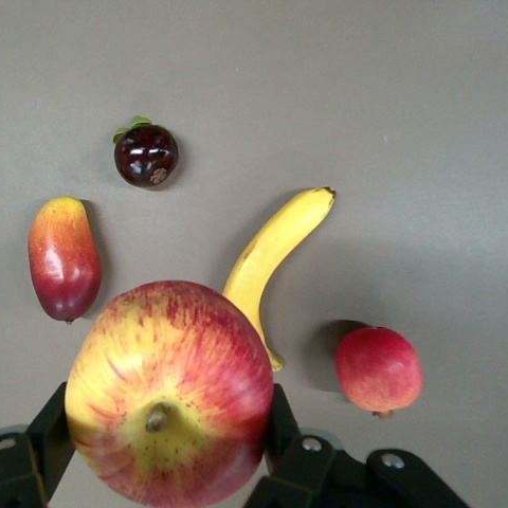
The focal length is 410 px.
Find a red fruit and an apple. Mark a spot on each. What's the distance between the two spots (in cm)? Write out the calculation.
Red fruit: at (379, 373), depth ≈ 36.0 cm
Apple: at (169, 385), depth ≈ 12.2 cm
Offset in the image plane ≈ 18.1 cm
Depth offset = 36.0 - 12.2 = 23.8 cm
Straight-line distance = √(offset in the image plane² + depth offset²) = √(18.1² + 23.8²) = 29.9 cm
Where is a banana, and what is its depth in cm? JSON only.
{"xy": [294, 221], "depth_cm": 38.5}
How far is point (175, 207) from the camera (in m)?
0.426
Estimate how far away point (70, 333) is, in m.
0.446
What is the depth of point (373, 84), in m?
0.400
